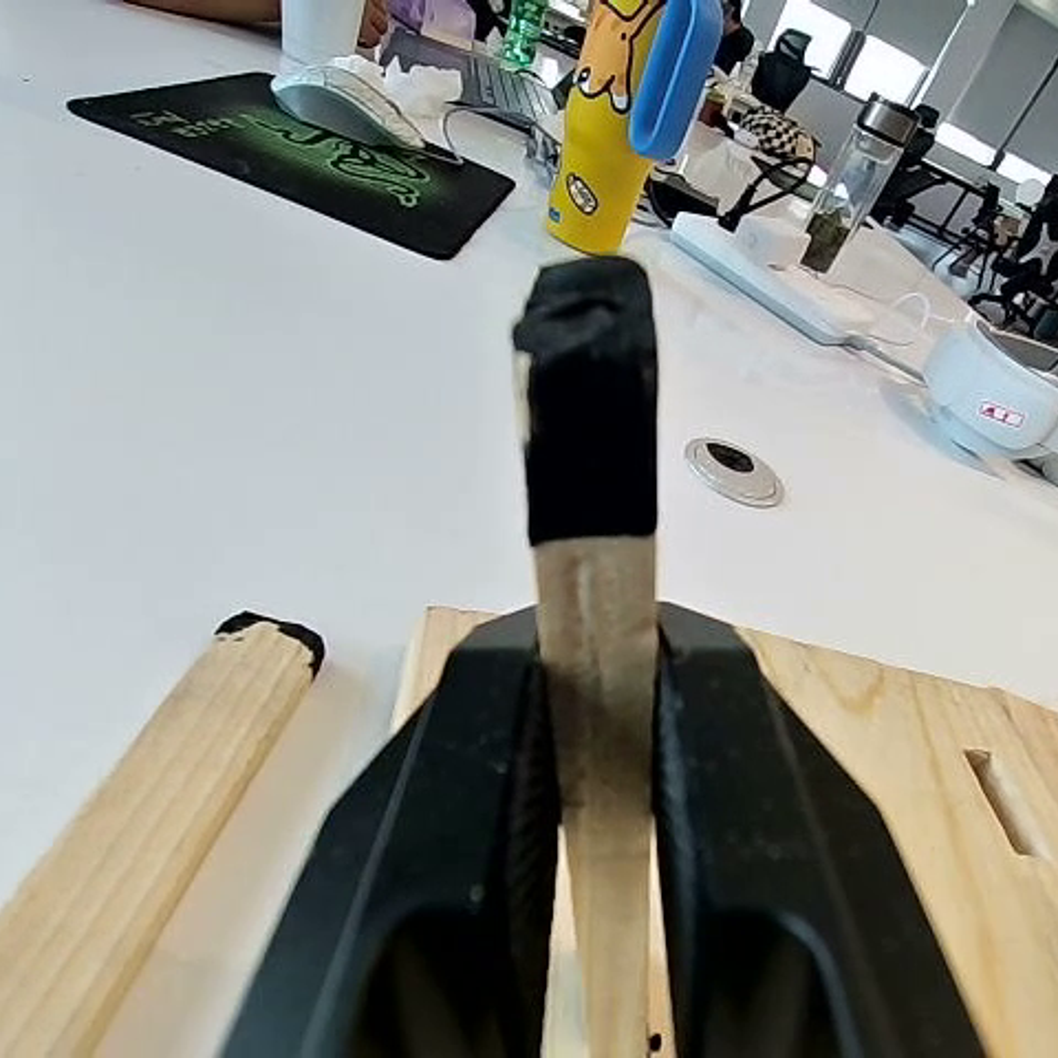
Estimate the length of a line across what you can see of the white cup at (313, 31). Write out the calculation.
True size ≈ 7.4 cm
Edge pixels: (283, 31), (358, 31)
Size in pixels = 358 - 283 = 75 px
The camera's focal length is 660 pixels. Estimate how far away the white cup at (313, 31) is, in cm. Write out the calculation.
Distance from the camera = focal length × true size / size in pixels = 660 × 7.4 / 75 = 65.1 cm
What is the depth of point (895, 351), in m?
0.676
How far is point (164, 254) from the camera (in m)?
0.318
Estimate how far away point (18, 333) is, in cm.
24.1
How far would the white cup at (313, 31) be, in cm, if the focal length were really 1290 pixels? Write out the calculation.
Distance from the camera = focal length × true size / size in pixels = 1290 × 7.4 / 75 = 127.3 cm
